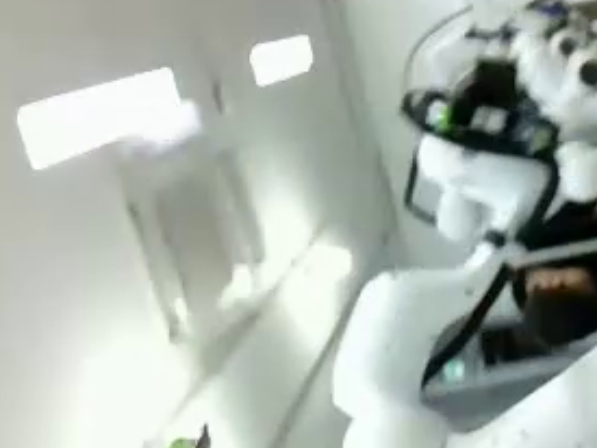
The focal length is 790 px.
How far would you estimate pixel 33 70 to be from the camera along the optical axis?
2.569 meters

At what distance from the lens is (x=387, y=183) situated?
6618 mm

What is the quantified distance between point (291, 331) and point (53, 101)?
1.977 metres

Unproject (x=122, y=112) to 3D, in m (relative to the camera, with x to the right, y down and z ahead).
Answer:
(-0.698, -0.437, 3.064)

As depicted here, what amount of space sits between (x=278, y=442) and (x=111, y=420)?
4.264 feet

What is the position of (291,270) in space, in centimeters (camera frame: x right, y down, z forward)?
(-3.9, 25.4, 432.6)

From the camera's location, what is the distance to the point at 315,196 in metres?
4.950

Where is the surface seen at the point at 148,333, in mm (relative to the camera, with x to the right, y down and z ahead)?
(-563, 405, 2909)

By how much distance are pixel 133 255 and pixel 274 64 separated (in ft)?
7.134

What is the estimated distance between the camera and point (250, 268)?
12.512 ft

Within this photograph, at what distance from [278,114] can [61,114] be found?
2.124 meters

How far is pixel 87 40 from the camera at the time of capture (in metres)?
2.917

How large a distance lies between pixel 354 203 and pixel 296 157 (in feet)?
3.302

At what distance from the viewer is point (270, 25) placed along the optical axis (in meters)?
4.832

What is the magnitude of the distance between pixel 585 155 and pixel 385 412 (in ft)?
3.784

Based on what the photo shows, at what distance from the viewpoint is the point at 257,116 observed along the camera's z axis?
14.189ft

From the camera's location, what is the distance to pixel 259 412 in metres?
3.566

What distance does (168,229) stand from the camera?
10.460ft
